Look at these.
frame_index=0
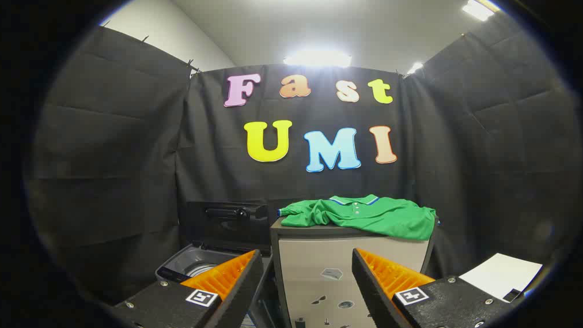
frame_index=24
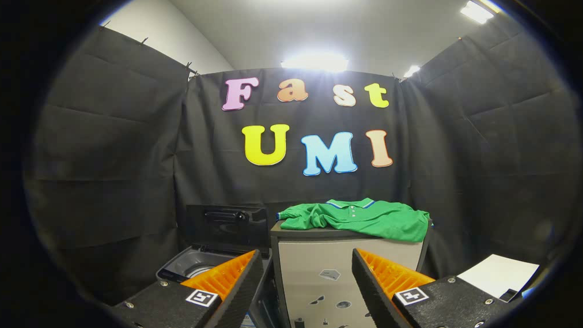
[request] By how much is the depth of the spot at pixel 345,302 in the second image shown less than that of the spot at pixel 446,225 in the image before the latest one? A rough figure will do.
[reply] 0.35 m
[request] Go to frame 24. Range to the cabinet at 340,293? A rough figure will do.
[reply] ~0.39 m
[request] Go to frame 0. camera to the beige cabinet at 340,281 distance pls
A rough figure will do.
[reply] ~0.37 m
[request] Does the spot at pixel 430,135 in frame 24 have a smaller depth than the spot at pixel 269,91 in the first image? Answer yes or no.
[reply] Yes
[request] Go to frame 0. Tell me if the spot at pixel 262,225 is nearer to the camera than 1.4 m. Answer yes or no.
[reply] Yes
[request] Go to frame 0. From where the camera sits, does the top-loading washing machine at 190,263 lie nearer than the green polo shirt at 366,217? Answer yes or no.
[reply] No
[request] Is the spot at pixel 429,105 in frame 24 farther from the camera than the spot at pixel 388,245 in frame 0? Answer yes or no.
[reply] Yes
